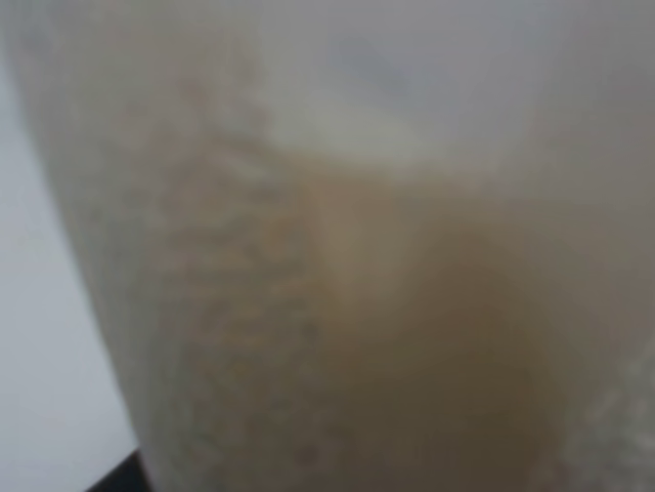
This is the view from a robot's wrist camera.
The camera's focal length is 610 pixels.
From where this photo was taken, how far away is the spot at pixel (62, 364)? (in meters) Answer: Somewhere near 0.220 meters.
